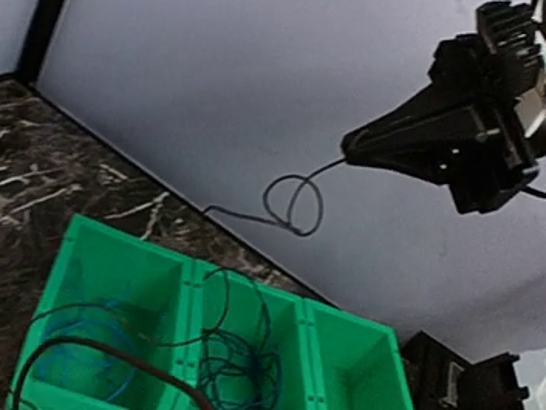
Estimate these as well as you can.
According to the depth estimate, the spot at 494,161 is 12.2 inches from the camera.
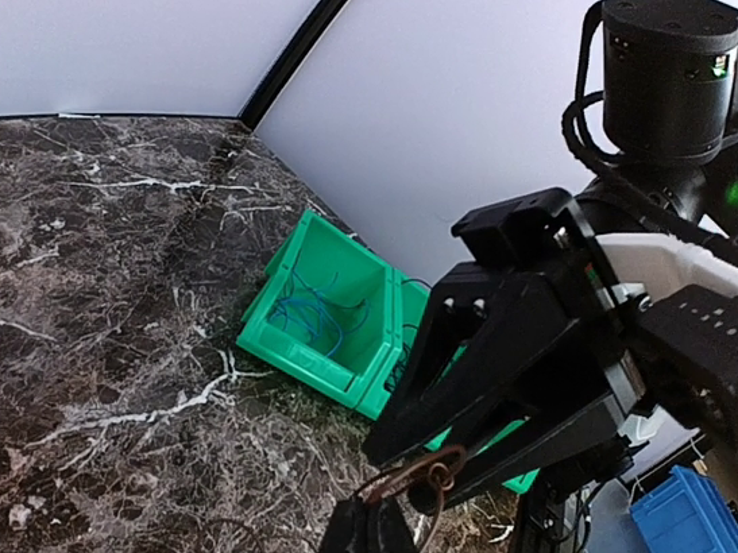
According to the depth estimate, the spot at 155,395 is 12.2 inches from the camera.
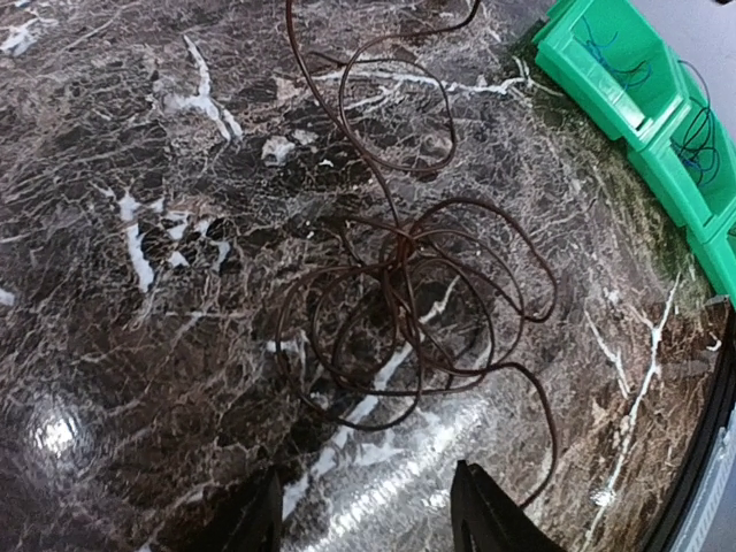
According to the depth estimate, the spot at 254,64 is 6.6 inches from the camera.
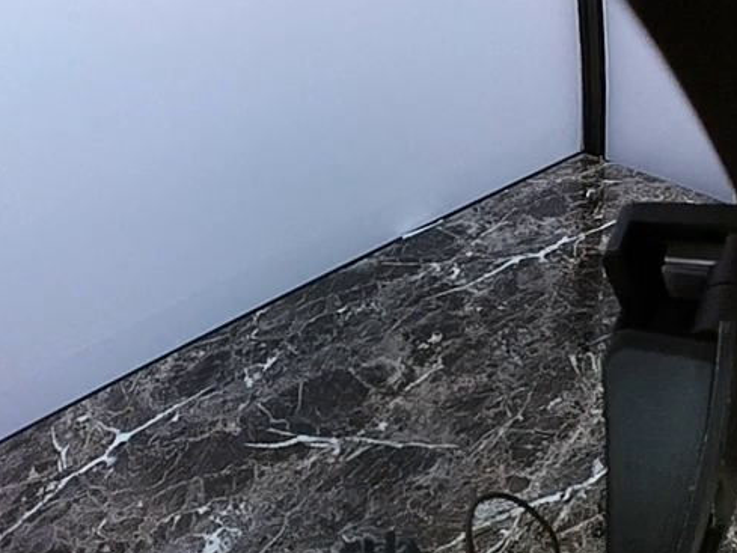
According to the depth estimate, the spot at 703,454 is 2.3 inches from the camera.
